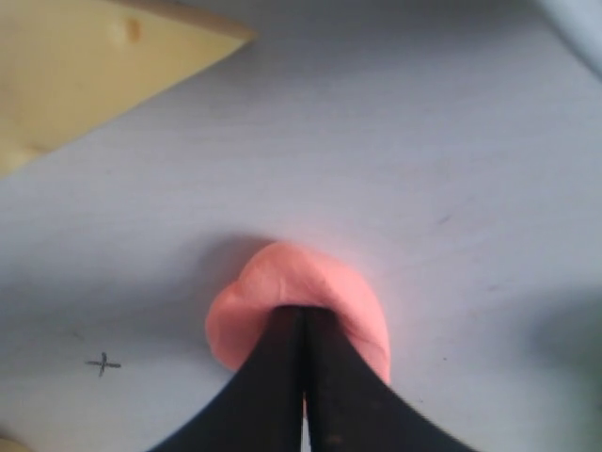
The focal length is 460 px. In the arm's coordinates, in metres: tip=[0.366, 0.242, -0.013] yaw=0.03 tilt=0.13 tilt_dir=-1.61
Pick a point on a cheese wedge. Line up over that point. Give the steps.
Cheese wedge: pixel (86, 66)
Spot straight below the gripper: (304, 307)
Gap right in the picture ≈ -0.038 m
Gap up in the picture ≈ 0.070 m
Picture right, in the arm's axes = (cos(yaw), sin(yaw)) = (cos(0.03), sin(0.03)) = (1.000, 0.030)
Picture up, in the arm's axes = (-sin(yaw), cos(yaw)) = (-0.030, 1.000)
Move = gap right * picture right + gap up * picture up = -0.038 * (1.000, 0.030) + 0.070 * (-0.030, 1.000) = (-0.040, 0.069) m
New position = tip + move = (0.366, 0.242) + (-0.040, 0.069) = (0.326, 0.311) m
Length of the move = sqrt((-0.040)^2 + 0.069^2) = 0.080 m
Lined up before moving (within 0.02 m)? 0.080 >= 0.02, so no
